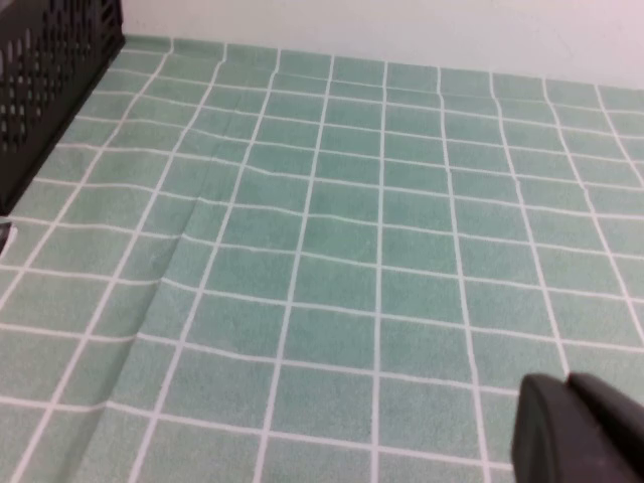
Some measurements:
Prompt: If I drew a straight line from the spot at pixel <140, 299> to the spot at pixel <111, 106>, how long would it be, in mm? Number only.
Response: 208

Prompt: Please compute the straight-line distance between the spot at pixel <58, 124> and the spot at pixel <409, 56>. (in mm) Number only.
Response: 324

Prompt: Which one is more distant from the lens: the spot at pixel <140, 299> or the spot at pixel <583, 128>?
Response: spot at pixel <583, 128>

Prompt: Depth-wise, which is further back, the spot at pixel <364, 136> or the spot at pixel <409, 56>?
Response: spot at pixel <409, 56>

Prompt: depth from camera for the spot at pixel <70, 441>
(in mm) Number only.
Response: 257

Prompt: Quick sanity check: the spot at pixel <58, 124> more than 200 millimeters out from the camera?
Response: yes

